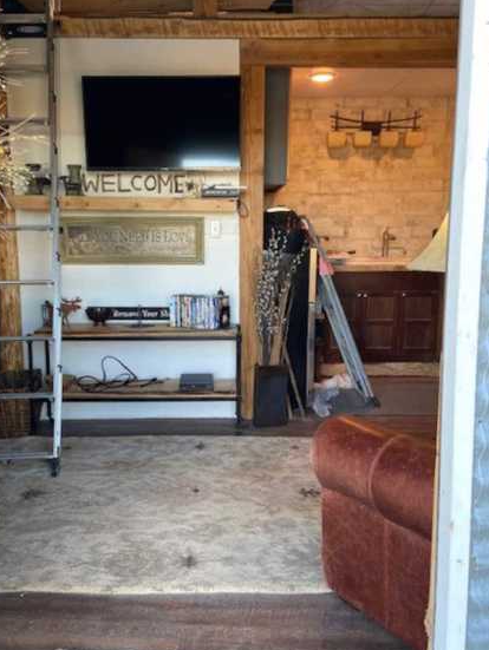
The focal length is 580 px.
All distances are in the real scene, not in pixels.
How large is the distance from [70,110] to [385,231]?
155 inches

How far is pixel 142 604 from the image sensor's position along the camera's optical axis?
7.29 feet

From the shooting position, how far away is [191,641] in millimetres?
2026

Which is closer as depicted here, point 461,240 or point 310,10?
point 461,240

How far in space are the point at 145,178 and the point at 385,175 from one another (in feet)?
11.4

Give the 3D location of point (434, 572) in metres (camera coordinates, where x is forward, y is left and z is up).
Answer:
(1.23, -0.39, -0.51)

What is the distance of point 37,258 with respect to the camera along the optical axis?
4.21 metres

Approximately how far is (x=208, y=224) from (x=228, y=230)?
6.0 inches

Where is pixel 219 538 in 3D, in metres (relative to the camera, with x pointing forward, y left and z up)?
(2.68, 0.12, -0.98)

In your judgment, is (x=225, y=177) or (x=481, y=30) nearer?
(x=481, y=30)

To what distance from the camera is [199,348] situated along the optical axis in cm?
439

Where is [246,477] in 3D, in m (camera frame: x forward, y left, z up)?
(3.35, -0.01, -0.87)

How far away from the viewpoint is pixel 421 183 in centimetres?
667

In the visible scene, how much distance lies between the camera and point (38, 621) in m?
2.11

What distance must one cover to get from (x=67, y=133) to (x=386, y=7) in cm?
243

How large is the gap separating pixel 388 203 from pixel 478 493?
5.95 metres

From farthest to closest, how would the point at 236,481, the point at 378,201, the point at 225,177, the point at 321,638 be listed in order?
the point at 378,201 → the point at 225,177 → the point at 236,481 → the point at 321,638

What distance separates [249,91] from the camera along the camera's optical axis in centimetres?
413

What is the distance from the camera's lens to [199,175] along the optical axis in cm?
415

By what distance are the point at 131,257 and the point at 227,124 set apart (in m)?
1.17

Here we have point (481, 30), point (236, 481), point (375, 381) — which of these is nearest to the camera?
point (481, 30)

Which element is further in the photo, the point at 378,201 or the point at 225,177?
the point at 378,201

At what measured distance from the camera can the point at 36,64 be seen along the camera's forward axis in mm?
3998
